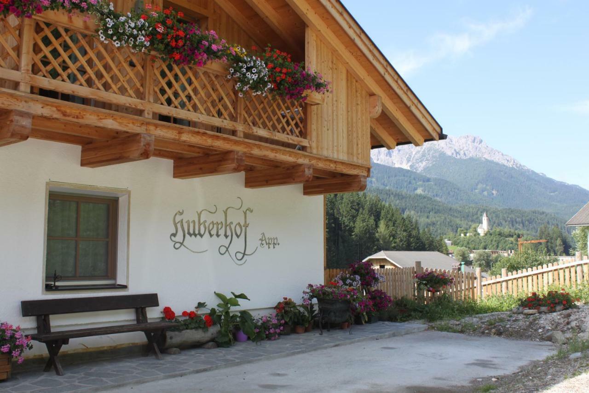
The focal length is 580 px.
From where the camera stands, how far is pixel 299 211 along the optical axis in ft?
39.1

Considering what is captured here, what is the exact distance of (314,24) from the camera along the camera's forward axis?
33.1ft

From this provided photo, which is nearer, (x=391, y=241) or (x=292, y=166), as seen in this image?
(x=292, y=166)

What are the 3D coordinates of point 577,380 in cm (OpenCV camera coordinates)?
(314, 204, 649)

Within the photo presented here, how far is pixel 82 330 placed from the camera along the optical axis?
290 inches

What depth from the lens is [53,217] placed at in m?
8.32

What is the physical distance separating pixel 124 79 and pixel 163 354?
401 centimetres

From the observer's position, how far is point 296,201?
11.9m

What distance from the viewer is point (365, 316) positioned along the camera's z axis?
12.2m

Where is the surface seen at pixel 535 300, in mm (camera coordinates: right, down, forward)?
(5643, 2421, 13656)

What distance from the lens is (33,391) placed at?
630cm

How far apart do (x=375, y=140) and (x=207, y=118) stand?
635 cm

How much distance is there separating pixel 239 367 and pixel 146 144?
131 inches

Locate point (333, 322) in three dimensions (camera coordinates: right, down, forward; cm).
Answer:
(74, 238, 1105)

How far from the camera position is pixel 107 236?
351 inches

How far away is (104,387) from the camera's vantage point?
6676mm

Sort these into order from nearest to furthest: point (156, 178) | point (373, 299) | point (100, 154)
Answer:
point (100, 154), point (156, 178), point (373, 299)

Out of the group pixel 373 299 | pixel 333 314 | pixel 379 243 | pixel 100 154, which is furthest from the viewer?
pixel 379 243

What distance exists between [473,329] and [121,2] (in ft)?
30.0

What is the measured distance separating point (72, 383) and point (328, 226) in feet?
182

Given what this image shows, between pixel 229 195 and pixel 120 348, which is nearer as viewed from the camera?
pixel 120 348

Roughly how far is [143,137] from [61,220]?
213cm

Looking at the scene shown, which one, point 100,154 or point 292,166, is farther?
point 292,166
